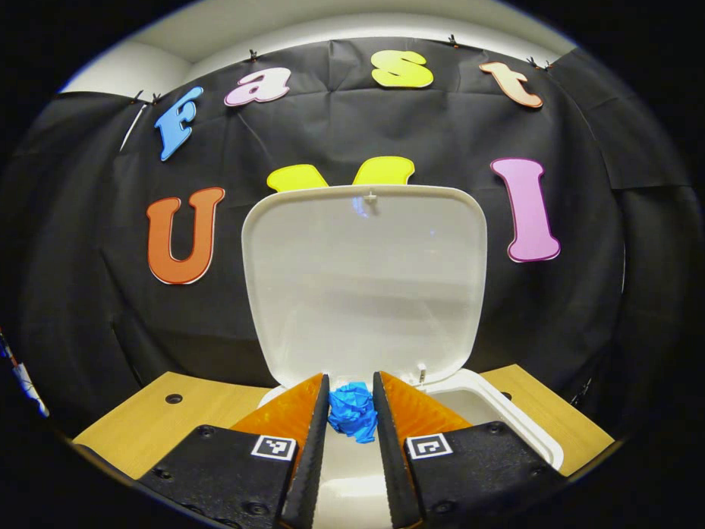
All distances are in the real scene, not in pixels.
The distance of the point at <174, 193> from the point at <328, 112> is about 18.8 inches.
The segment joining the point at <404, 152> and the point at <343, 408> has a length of 22.3 inches.
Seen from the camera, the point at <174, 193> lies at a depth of 20.2 inches.
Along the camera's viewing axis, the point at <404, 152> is 19.8 inches out.
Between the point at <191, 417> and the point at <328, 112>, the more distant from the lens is the point at <328, 112>.
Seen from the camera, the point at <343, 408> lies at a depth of 4.3 inches.
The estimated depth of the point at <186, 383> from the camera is 19.6 inches.
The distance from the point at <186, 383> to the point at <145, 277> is 14.5 inches.
